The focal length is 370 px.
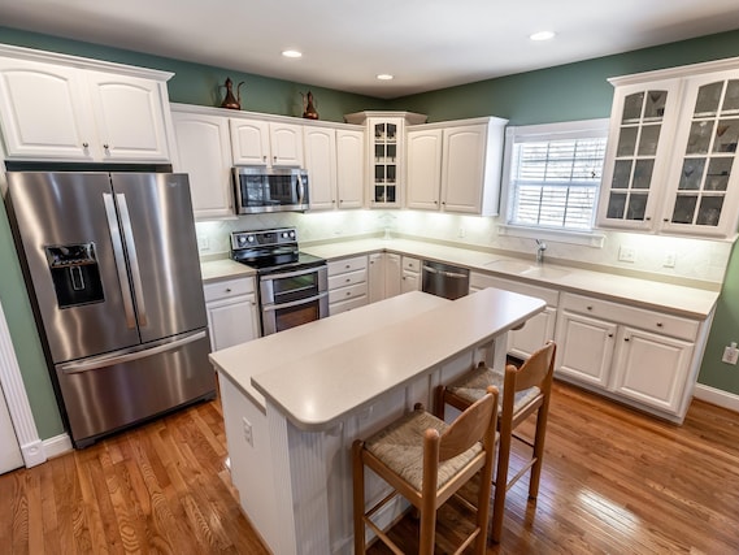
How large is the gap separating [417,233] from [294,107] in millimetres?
2011

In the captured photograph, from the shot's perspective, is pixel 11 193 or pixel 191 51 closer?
pixel 11 193

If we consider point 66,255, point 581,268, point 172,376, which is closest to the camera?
point 66,255

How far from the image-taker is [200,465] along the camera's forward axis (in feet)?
7.59

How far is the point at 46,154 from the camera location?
7.26ft

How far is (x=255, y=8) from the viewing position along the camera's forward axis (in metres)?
2.12

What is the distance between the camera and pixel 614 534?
1777mm

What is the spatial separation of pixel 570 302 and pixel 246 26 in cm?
302

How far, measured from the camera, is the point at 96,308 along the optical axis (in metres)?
2.34

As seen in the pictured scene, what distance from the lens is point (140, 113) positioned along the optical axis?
2497mm

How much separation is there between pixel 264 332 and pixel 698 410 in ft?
11.8

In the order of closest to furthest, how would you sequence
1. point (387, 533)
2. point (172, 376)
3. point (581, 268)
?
point (387, 533) < point (172, 376) < point (581, 268)

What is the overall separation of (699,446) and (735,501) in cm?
45

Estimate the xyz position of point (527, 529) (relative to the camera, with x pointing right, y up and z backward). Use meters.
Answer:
(0.80, -1.27, -1.82)

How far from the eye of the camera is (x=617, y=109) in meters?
2.60

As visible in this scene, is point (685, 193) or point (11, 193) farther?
point (685, 193)

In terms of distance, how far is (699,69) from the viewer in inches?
87.6

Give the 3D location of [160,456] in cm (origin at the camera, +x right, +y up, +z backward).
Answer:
(-132, -114, -240)

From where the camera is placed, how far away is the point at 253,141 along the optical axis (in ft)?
11.1

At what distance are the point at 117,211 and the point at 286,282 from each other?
1454 mm

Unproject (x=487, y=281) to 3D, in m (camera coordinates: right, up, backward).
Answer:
(1.10, -0.04, -3.36)

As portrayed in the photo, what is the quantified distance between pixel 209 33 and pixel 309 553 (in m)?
3.04

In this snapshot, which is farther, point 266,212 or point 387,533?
point 266,212
